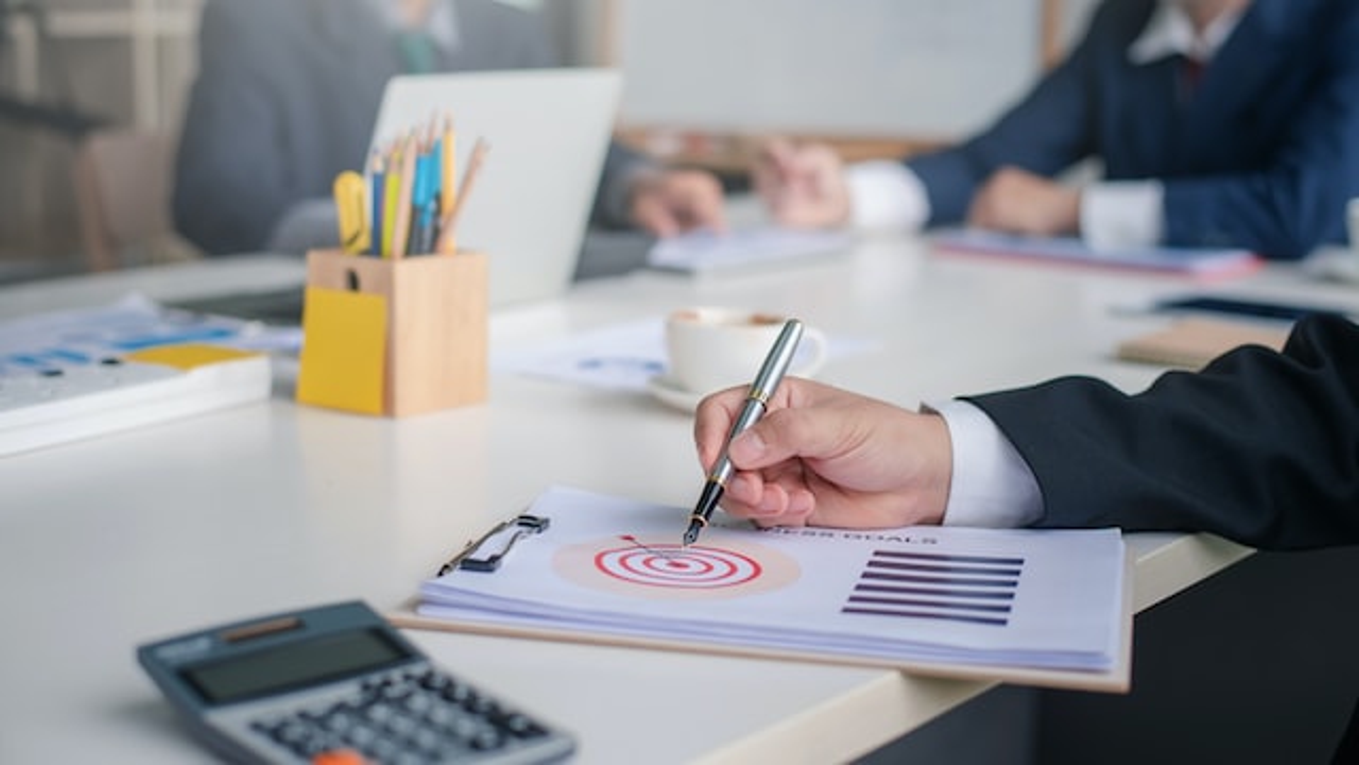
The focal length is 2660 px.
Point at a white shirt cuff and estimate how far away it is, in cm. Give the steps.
Pixel: (986, 472)
Endpoints: (954, 402), (1011, 528)
Apparent size = √((1011 − 954)² + (528 − 402)²) = 138 px
Actual size ≈ 6.5 cm
Distance = focal length × actual size / apparent size = 2660 × 6.5 / 138 = 125.3 cm
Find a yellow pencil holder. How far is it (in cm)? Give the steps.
Pixel: (393, 332)
Endpoints: (302, 341), (485, 326)
Apparent size = √((485 − 302)² + (341 − 326)²) = 184 px
Actual size ≈ 10.1 cm
Distance = focal length × actual size / apparent size = 2660 × 10.1 / 184 = 146.0 cm
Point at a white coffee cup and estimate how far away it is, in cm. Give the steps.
Pixel: (731, 347)
Endpoints: (665, 347), (824, 345)
Apparent size = √((824 − 665)² + (347 − 345)²) = 159 px
Actual size ≈ 8.9 cm
Distance = focal length × actual size / apparent size = 2660 × 8.9 / 159 = 148.9 cm
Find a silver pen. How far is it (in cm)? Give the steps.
Pixel: (744, 421)
Endpoints: (684, 545), (797, 321)
Apparent size = √((797 − 684)² + (545 − 321)²) = 251 px
Actual size ≈ 11.6 cm
Distance = focal length × actual size / apparent size = 2660 × 11.6 / 251 = 122.9 cm
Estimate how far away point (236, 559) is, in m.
1.175
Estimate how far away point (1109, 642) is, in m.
1.076
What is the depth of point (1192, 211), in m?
2.272
